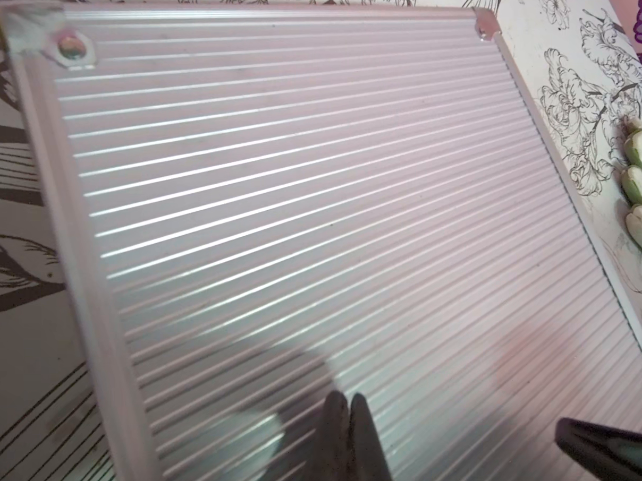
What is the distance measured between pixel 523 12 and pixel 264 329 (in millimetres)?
374

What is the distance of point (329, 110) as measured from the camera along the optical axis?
12.2cm

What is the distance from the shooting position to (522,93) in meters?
0.169

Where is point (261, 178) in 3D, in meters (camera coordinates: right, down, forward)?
(-0.018, -0.018, 0.108)

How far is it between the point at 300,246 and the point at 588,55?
0.416 meters

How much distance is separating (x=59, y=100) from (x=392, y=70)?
0.358 ft

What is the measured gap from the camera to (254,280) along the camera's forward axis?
0.100 m

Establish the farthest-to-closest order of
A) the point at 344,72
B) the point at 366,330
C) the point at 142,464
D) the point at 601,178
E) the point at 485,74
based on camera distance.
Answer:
the point at 601,178 → the point at 485,74 → the point at 344,72 → the point at 366,330 → the point at 142,464

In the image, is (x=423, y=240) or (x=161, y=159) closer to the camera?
(x=161, y=159)

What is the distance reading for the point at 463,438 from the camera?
0.111 meters

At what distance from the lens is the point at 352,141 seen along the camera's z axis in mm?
123

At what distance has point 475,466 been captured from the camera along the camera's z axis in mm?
110

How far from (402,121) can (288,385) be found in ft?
0.312

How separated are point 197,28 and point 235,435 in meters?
0.109

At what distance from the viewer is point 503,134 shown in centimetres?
15.5

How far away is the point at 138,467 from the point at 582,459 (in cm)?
11.6

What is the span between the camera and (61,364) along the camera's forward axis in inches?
5.30

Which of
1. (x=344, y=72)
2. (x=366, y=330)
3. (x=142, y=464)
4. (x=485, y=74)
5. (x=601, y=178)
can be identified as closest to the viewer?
(x=142, y=464)

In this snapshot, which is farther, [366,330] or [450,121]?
[450,121]

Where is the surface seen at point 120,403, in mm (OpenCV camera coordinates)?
(-43, 33, 85)

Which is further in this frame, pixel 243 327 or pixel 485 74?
pixel 485 74

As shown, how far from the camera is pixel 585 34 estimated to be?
1.161ft

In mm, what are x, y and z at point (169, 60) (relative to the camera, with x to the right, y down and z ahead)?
(-44, -50, 105)
